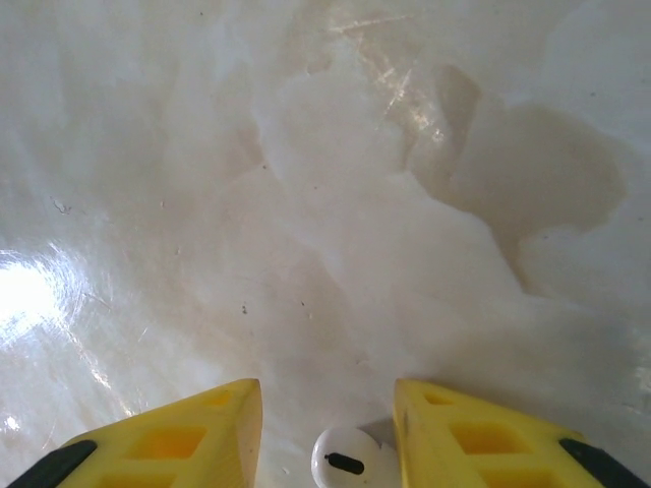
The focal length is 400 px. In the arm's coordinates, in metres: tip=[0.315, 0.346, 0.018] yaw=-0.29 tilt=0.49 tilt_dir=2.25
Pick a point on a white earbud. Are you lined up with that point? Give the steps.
White earbud: at (349, 460)
Going straight down, the gripper lands at: (339, 385)
Offset right in the picture ≈ 0.005 m
Offset up in the picture ≈ -0.017 m
Picture right, in the arm's axes = (cos(yaw), sin(yaw)) = (cos(-0.29), sin(-0.29)) = (0.958, -0.286)
Picture up, in the arm's axes = (-sin(yaw), cos(yaw)) = (0.286, 0.958)
Move = offset right × picture right + offset up × picture up = 0.005 × (0.958, -0.286) + (-0.017) × (0.286, 0.958) = (0.000, -0.018) m
Target = tip + move = (0.315, 0.346) + (0.000, -0.018) = (0.315, 0.328) m
Length of the move = √(0.000² + (-0.018)²) = 0.018 m
Lined up (within 0.02 m)? 0.018 < 0.02, so yes
